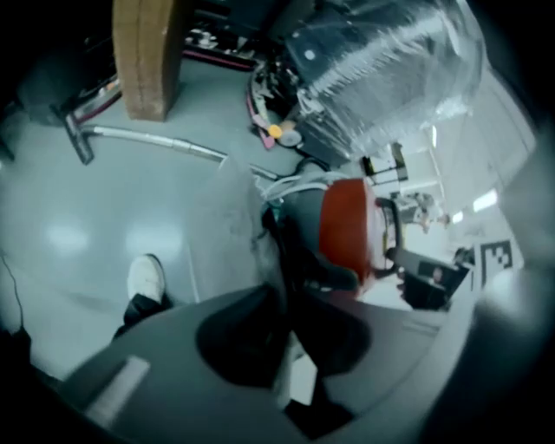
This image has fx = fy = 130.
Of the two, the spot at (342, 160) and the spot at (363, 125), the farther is the spot at (342, 160).
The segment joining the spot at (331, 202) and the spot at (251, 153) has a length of 50.6 centimeters.
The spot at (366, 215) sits 13.4 centimeters from the camera.
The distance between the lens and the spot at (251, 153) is 54.3 centimeters.
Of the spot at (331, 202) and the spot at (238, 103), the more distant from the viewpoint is the spot at (238, 103).
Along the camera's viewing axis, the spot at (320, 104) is 38.6 centimeters out.
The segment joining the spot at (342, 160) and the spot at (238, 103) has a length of 71.7 centimeters.
